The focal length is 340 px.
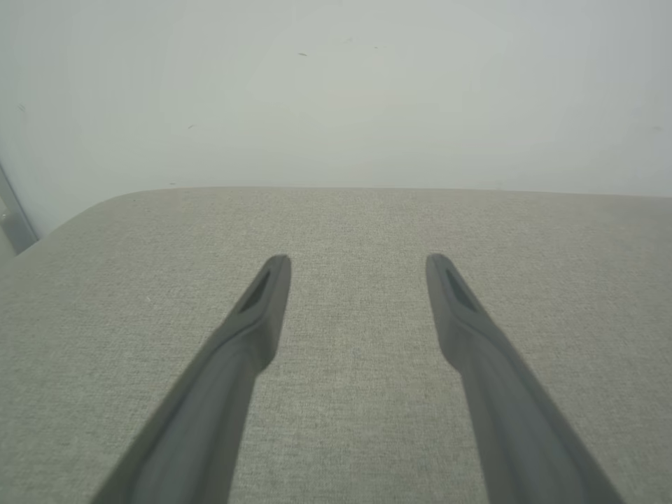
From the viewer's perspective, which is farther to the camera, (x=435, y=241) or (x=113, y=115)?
(x=113, y=115)

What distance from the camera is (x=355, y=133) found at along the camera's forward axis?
62.4 centimetres

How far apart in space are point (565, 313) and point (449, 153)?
442 millimetres

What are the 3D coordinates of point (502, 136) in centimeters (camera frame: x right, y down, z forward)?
(30.8, -21.4, 60.3)

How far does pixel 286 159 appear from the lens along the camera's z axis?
2.184 feet

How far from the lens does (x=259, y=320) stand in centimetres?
8.4

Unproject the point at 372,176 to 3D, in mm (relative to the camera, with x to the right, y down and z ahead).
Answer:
(71, -149, 668)

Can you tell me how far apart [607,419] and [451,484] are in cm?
10.8

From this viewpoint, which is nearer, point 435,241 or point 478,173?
point 435,241

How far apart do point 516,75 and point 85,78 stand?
0.749 meters

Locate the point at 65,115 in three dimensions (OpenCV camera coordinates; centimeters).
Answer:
(-50.2, -25.5, 66.4)

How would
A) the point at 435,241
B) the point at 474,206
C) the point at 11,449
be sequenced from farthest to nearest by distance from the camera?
the point at 474,206, the point at 435,241, the point at 11,449

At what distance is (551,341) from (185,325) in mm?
270

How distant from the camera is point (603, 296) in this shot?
10.68 inches

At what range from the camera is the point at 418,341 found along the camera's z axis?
246 millimetres

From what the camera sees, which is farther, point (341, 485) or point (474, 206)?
point (474, 206)

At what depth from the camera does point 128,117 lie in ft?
2.143

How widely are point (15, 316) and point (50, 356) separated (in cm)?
7.6

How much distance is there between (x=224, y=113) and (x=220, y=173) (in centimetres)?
11.9

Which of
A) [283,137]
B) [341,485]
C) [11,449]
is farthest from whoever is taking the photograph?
[283,137]

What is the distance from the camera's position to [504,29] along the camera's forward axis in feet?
1.674

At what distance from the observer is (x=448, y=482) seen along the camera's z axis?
0.581ft

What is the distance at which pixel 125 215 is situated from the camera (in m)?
0.450
